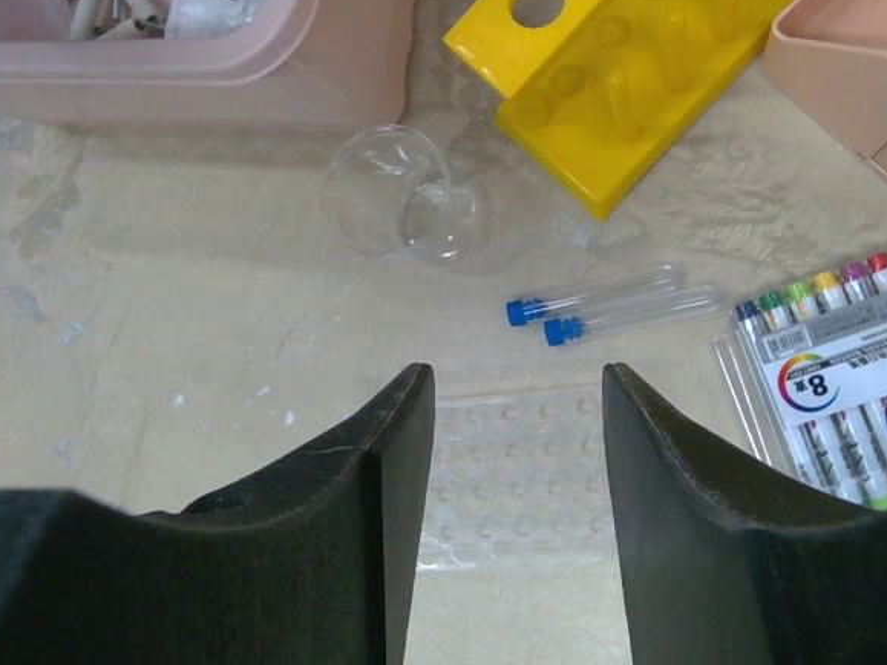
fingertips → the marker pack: 8 inches
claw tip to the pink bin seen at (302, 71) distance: 6 inches
